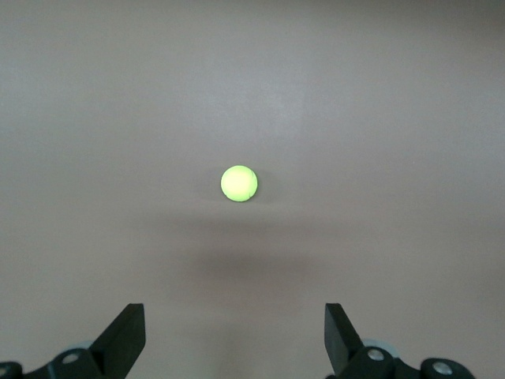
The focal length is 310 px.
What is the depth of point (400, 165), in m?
0.580
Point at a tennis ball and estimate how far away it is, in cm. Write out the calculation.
Position in the image: (238, 184)
Edges: (220, 183), (258, 183)
Size in the image = 258 - 220 = 38 px
Actual size ≈ 6.8 cm
Distance from the camera = focal length * actual size / size in the image = 310 * 6.8 / 38 = 55.5 cm
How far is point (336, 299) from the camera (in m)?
0.619
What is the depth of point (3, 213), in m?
0.609
